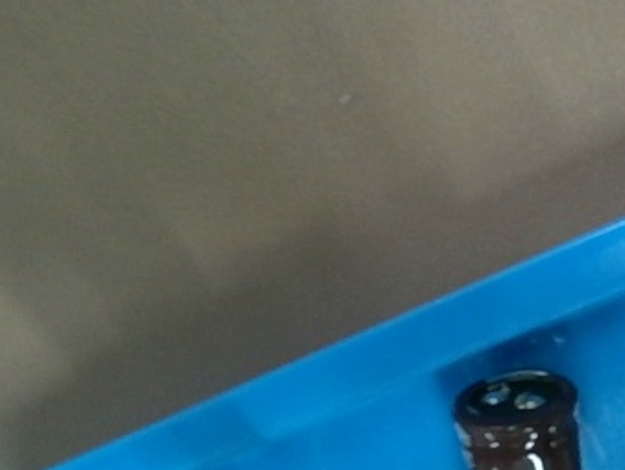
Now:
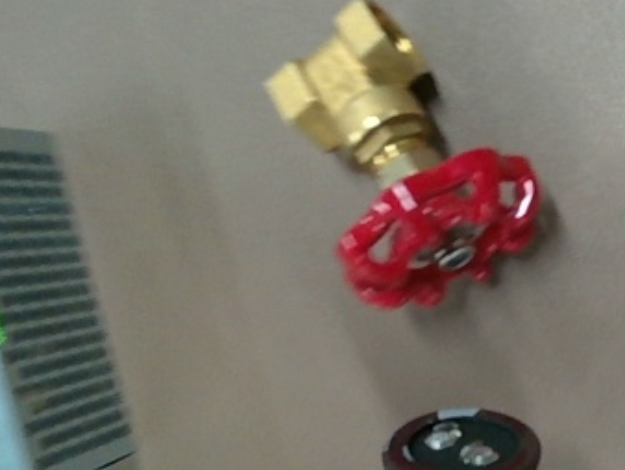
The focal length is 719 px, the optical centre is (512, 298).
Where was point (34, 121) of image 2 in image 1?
out of view
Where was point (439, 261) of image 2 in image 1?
out of view
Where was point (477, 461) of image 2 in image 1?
moved
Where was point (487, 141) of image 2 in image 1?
out of view
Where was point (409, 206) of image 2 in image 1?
out of view
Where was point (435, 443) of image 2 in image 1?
moved
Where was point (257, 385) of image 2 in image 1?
out of view
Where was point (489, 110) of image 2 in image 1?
out of view
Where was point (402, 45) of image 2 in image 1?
out of view
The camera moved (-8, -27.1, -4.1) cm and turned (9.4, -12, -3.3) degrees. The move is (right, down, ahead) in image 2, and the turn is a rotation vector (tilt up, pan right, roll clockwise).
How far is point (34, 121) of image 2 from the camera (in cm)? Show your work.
Match in image 1: out of view, so can't triangulate
Estimated depth ≈ 22.8 cm
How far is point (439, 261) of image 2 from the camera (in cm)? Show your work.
Match in image 1: out of view, so can't triangulate
Estimated depth ≈ 16.9 cm
